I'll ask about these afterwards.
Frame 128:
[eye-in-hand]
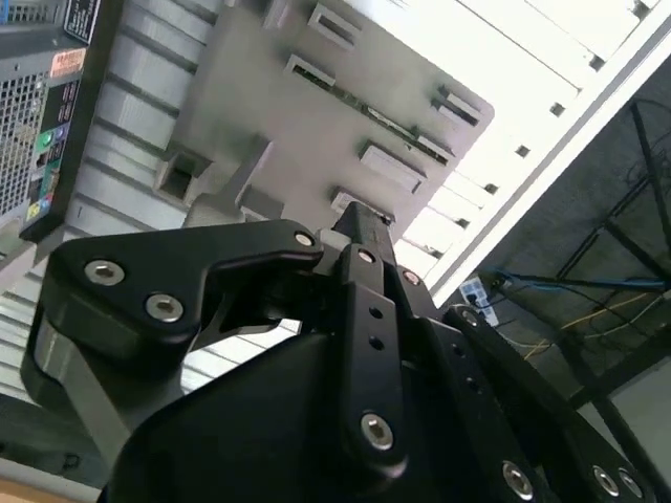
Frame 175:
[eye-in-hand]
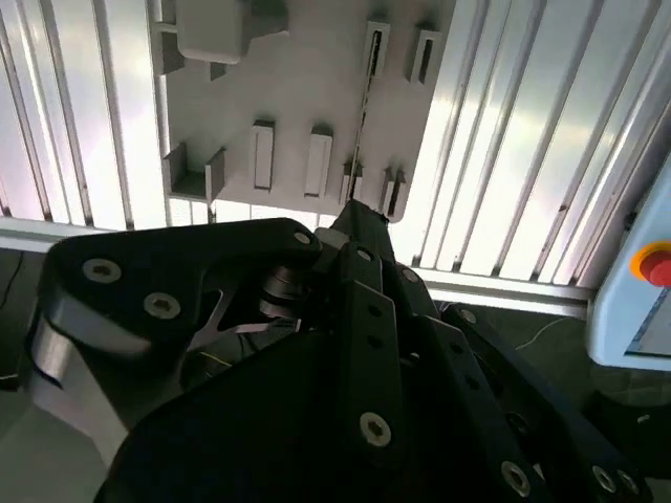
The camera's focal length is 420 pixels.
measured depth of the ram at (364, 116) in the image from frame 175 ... 12.9 inches.
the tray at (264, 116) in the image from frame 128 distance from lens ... 13.1 inches.
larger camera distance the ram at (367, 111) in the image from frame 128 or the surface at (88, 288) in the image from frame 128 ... The ram at (367, 111) in the image from frame 128.
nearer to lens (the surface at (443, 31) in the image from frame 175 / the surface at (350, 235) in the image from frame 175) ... The surface at (350, 235) in the image from frame 175.
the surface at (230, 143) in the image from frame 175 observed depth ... 13.5 inches.
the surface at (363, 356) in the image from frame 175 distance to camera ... 3.1 inches.
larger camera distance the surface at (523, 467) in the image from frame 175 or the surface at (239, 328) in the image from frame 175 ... The surface at (239, 328) in the image from frame 175.
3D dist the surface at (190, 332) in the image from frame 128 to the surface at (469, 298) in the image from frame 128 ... 57.1 inches.
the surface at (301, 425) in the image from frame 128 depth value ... 2.7 inches.
